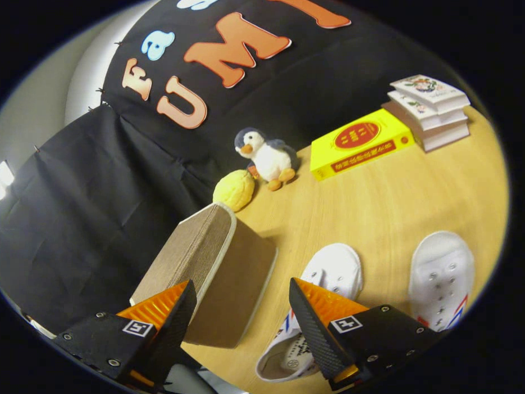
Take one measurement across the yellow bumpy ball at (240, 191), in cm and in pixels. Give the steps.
Actual size ≈ 13.0 cm
Edges: (219, 181), (252, 197)
Size in the image = √((252 − 219)² + (197 − 181)²) = 37 px
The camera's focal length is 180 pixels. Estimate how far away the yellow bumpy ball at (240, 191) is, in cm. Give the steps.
Depth = focal length × actual size ÷ size in the image = 180 × 13.0 ÷ 37 = 63.2 cm
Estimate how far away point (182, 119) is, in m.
0.847
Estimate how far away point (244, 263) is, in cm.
28.8
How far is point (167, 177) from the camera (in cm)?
111.0
